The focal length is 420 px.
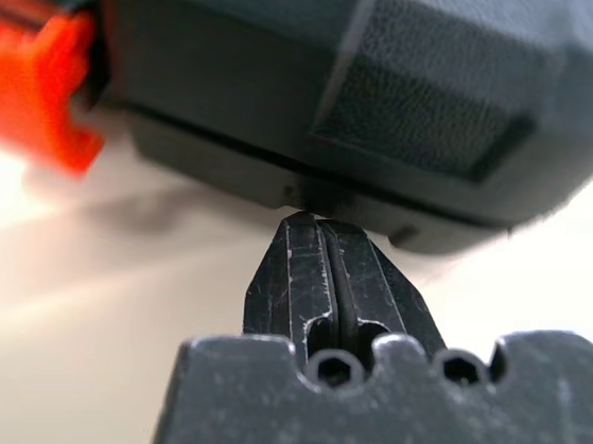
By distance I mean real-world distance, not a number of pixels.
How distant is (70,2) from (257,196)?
47 millimetres

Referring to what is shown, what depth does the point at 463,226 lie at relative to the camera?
0.08m

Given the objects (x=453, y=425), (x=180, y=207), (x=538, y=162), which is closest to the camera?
(x=453, y=425)

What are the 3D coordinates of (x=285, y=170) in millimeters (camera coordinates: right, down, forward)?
(-2, -9, 75)

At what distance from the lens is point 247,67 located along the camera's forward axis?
0.196ft

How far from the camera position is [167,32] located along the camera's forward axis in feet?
0.19

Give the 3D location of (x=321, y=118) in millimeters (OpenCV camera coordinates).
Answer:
(4, -16, 63)

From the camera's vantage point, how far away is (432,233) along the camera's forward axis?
3.30 inches

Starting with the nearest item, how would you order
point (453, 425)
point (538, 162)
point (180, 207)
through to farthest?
point (453, 425), point (538, 162), point (180, 207)

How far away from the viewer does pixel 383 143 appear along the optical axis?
0.212 feet

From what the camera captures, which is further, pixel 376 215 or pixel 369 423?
pixel 376 215

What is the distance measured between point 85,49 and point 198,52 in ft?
0.07

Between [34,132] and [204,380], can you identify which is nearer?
[204,380]

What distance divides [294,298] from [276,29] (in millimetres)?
38

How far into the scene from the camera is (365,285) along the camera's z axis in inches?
2.60

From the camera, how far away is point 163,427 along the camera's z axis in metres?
0.04

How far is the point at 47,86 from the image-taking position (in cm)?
6.3

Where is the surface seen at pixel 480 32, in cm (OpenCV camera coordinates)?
(2.4, -2.5, 5.5)

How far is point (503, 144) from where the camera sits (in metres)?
0.06

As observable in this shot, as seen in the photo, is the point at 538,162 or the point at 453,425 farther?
the point at 538,162

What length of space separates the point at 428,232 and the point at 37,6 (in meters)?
0.08

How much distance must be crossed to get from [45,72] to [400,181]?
5.8 cm
